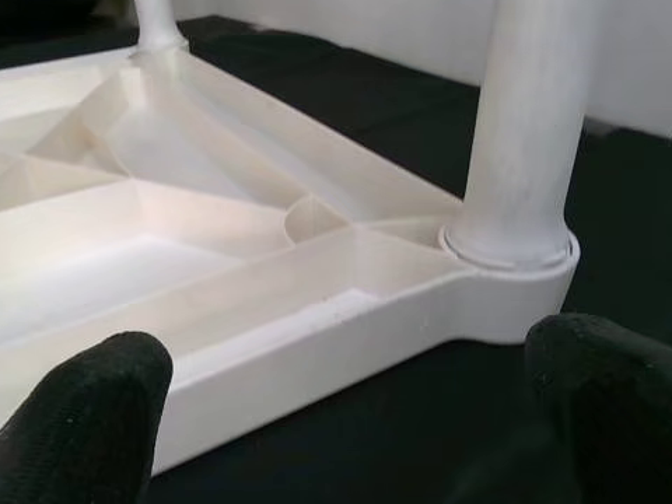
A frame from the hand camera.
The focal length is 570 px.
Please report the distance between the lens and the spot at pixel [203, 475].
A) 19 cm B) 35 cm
A)
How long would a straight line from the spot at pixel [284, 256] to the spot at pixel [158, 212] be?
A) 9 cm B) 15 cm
A)
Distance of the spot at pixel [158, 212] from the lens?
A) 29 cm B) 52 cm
A)
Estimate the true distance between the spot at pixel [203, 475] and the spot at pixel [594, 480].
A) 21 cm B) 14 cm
B)
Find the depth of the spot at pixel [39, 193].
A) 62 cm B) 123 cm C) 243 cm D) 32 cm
D)
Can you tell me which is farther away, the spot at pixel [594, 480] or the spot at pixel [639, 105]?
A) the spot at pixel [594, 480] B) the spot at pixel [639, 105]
B)
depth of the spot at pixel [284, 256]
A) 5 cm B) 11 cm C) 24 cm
C)
